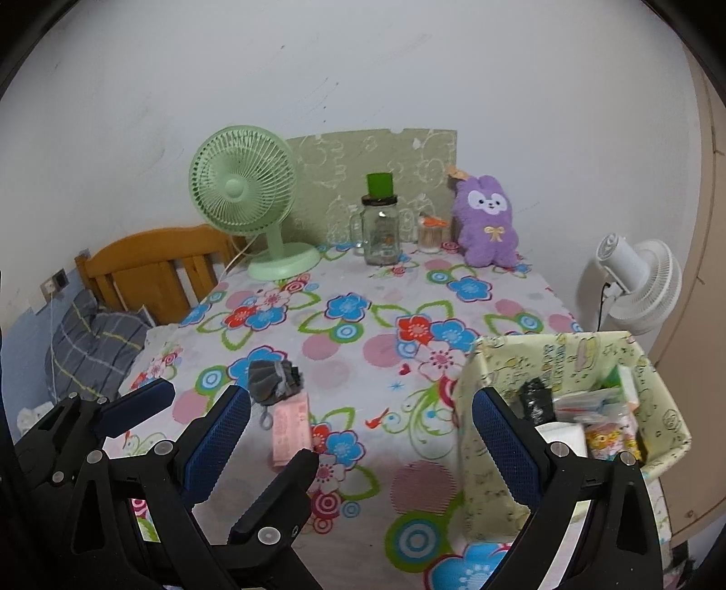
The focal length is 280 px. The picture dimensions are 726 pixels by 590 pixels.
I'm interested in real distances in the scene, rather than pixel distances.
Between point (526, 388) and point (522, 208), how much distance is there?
1.835 feet

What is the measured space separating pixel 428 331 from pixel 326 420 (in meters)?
0.190

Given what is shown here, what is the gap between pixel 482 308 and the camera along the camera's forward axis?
41.7 cm

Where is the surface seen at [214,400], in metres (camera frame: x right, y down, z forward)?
(-0.183, 0.113, 0.304)

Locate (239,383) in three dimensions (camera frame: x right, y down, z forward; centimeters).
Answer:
(-15.5, 9.3, 32.8)

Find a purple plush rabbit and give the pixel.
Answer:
[488,223]

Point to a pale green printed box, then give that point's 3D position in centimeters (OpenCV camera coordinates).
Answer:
[473,458], at (8.4, 11.0, 17.7)

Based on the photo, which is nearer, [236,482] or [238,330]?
[236,482]

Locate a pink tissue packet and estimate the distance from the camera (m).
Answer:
(291,425), 0.264 m

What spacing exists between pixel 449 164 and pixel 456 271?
0.868ft

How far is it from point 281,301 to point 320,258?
0.178 m

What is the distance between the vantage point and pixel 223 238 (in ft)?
2.190

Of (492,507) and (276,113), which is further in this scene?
(276,113)

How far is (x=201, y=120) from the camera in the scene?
0.517 metres

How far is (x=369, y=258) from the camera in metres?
0.566

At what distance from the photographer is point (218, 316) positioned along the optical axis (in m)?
0.465

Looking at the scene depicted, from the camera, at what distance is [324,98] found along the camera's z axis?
49.7cm

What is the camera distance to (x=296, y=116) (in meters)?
0.523

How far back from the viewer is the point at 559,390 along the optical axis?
23.1 centimetres

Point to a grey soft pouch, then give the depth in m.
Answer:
(272, 381), 0.286 m

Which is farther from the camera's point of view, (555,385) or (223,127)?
(223,127)
